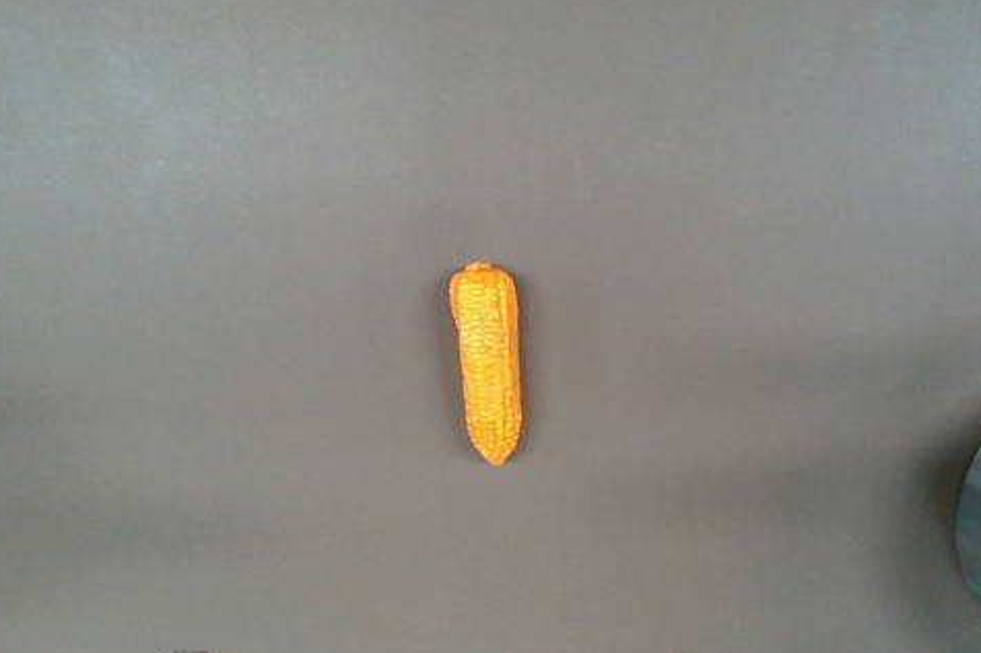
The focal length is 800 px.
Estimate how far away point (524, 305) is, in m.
0.54
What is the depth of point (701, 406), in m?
0.56
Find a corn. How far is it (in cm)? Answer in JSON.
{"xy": [485, 301], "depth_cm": 50.2}
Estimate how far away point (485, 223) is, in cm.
53.0
